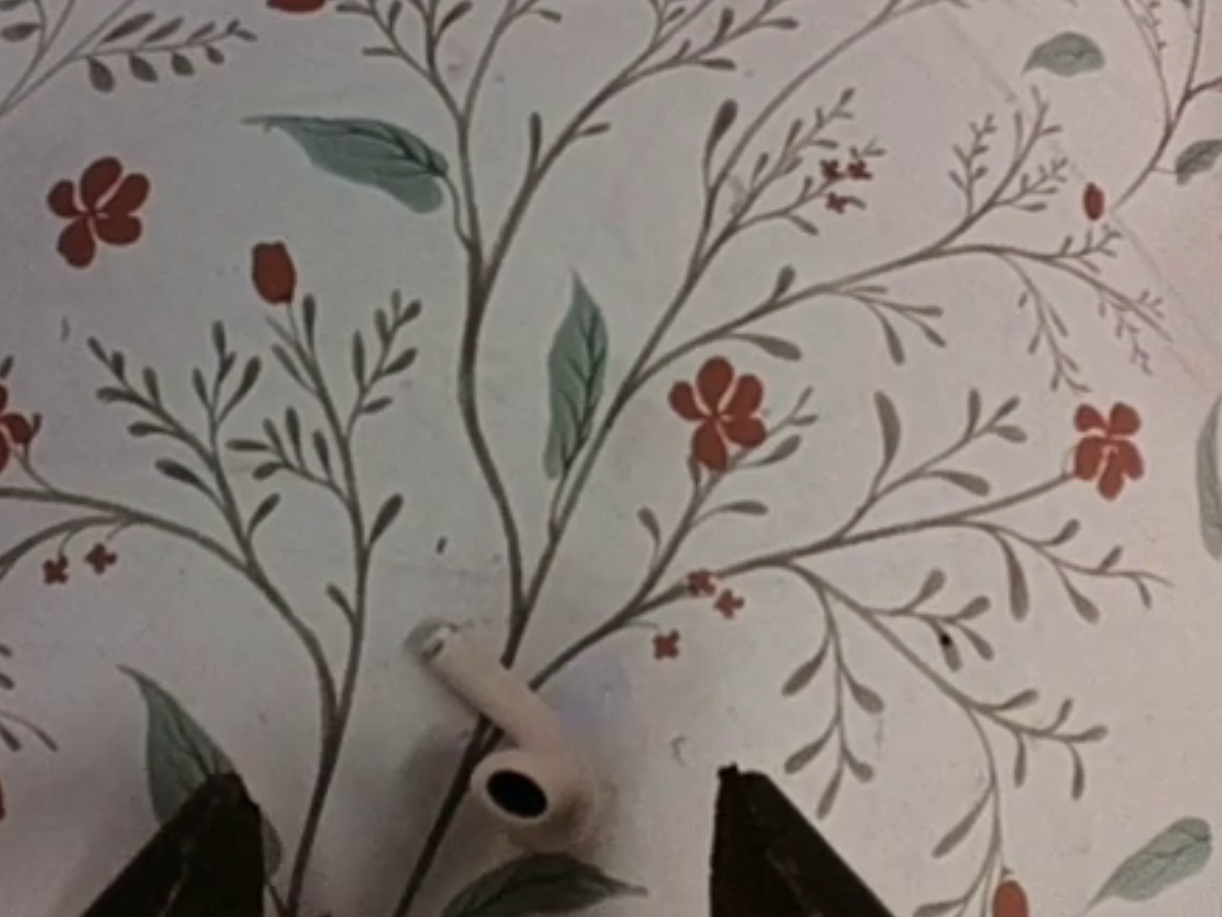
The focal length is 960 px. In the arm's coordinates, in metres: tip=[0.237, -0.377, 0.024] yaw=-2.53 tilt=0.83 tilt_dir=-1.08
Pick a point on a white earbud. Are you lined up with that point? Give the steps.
White earbud: pixel (533, 783)
Going straight down, the gripper lands at: (468, 799)
Offset right in the image ≈ 0.008 m
Offset up in the image ≈ 0.001 m
Image right, in the arm's axes = (cos(yaw), sin(yaw)) = (cos(-2.53), sin(-2.53)) = (-0.819, -0.574)
Image up, in the arm's axes = (-sin(yaw), cos(yaw)) = (0.574, -0.819)
Move = offset right × image right + offset up × image up = 0.008 × (-0.819, -0.574) + 0.001 × (0.574, -0.819) = (-0.006, -0.005) m
New position = tip + move = (0.237, -0.377) + (-0.006, -0.005) = (0.231, -0.382) m
Distance to move = √((-0.006)² + (-0.005)²) = 0.008 m
Lined up (within 0.02 m)? 0.008 < 0.02, so yes
